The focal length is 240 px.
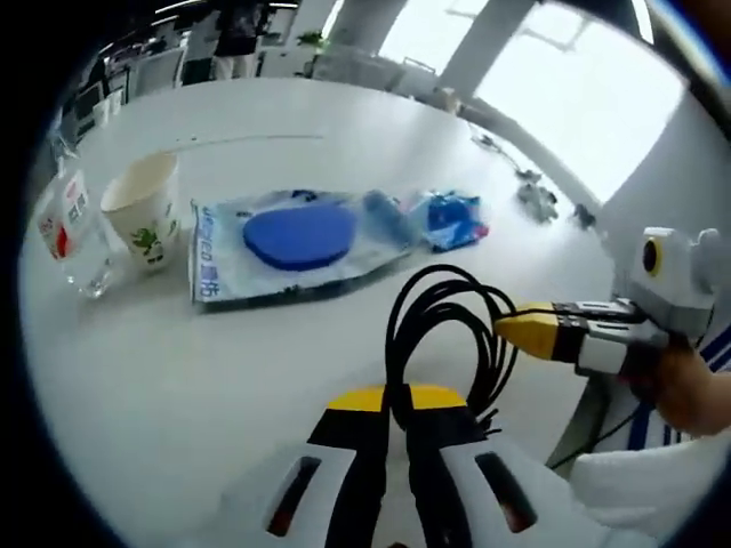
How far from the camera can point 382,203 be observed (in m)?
0.260

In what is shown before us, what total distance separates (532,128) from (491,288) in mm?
2411

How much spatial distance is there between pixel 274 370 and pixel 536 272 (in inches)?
16.16

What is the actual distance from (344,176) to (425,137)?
15.06 inches

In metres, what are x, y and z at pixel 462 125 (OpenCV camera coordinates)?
(0.355, -0.764, 0.964)

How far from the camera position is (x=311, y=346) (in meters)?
0.168

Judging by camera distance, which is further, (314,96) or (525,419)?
(314,96)

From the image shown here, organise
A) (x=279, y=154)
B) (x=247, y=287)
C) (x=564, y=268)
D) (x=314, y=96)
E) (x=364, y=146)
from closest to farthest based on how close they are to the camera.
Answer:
1. (x=247, y=287)
2. (x=279, y=154)
3. (x=364, y=146)
4. (x=564, y=268)
5. (x=314, y=96)

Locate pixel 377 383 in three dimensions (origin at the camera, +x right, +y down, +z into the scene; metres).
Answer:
(-0.009, 0.075, 0.170)

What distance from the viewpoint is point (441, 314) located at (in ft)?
0.515

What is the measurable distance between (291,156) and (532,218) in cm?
56.4

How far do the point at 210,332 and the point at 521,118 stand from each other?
2625 millimetres

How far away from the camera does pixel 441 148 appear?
1.786ft

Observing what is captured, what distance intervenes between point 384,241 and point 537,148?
7.509ft

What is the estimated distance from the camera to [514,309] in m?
0.160

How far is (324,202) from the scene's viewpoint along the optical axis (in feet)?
0.812

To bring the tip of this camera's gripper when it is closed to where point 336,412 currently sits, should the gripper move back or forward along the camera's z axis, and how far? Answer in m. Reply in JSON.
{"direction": "back", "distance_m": 0.046}

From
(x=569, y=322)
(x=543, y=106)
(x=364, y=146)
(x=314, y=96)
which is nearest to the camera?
(x=569, y=322)

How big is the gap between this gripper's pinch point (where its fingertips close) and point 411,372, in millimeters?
69

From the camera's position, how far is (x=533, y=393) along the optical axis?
0.218 metres

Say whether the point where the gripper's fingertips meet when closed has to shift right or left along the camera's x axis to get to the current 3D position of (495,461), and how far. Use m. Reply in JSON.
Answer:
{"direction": "right", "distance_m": 0.032}

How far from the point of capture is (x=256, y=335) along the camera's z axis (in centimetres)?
15.5

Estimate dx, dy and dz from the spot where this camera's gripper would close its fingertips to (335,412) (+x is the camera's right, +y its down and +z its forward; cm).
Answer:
(-1.7, -0.2, -4.6)

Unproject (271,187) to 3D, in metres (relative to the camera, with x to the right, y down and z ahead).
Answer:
(-0.137, -0.109, 0.243)

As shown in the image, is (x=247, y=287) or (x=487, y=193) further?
(x=487, y=193)

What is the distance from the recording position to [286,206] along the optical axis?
0.228 meters
